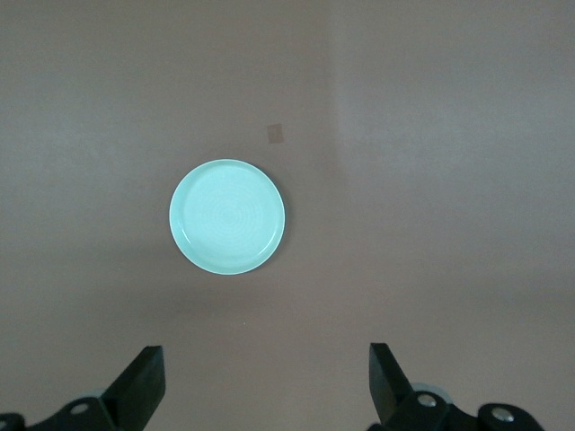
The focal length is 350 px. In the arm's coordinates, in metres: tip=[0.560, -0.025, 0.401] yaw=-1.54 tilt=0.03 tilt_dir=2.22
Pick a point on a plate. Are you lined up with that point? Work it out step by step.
Plate: at (226, 206)
Spot straight below the gripper: (290, 230)
Gap right in the picture ≈ -0.103 m
Gap up in the picture ≈ 0.042 m
Picture right, in the arm's axes = (cos(yaw), sin(yaw)) = (cos(-1.54), sin(-1.54)) = (0.031, -1.000)
Picture up, in the arm's axes = (-sin(yaw), cos(yaw)) = (1.000, 0.031)
Move = gap right * picture right + gap up * picture up = -0.103 * (0.031, -1.000) + 0.042 * (1.000, 0.031) = (0.039, 0.104) m
Goal = tip + move = (0.560, -0.025) + (0.039, 0.104) = (0.599, 0.079) m
Length of the move = sqrt(0.039^2 + 0.104^2) = 0.111 m
Lined up (within 0.02 m)? 0.111 >= 0.02, so no
